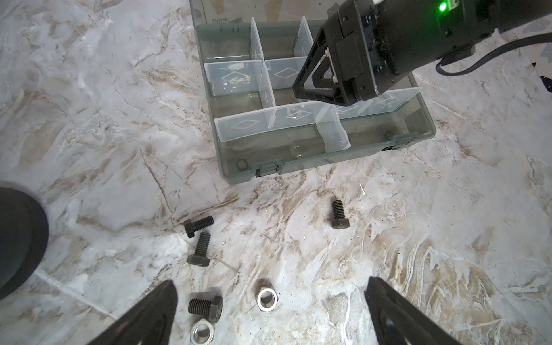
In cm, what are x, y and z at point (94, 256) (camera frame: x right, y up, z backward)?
(-19.7, -7.9, -21.4)

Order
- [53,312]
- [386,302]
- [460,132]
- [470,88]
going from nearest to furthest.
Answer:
[386,302] → [53,312] → [460,132] → [470,88]

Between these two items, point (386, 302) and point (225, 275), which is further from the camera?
point (225, 275)

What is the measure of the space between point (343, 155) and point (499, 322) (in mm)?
311

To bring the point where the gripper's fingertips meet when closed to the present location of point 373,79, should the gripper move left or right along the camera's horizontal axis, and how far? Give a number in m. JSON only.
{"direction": "right", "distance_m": 0.075}

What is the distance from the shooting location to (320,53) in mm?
176

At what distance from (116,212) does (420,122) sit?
42.0 cm

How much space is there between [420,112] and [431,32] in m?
0.190

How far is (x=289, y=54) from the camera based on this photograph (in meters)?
0.318

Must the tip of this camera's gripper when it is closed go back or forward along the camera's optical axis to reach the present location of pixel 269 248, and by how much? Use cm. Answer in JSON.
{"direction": "forward", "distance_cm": 14.9}

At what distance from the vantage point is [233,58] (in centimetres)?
29.9

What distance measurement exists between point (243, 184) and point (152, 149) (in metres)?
0.123

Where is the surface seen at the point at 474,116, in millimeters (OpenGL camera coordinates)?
(369, 109, -354)

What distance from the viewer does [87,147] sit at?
0.239 m

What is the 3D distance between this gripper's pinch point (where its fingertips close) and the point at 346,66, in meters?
0.158

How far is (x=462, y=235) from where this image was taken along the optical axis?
291 millimetres

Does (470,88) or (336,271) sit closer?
(336,271)

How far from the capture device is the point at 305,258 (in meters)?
0.248

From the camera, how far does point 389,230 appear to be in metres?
0.275

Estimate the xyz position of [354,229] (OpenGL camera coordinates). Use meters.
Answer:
(0.112, -0.065, -0.267)

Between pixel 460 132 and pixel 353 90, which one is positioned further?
pixel 460 132

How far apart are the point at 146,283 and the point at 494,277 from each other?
18.57 inches

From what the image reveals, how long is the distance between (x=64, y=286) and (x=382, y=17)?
0.376m

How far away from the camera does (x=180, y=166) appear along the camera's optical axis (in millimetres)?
251

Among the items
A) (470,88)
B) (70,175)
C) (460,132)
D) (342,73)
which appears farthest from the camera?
(470,88)

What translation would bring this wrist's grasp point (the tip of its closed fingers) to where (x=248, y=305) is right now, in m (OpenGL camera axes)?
(-0.028, -0.087, -0.130)

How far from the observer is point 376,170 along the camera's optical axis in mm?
295
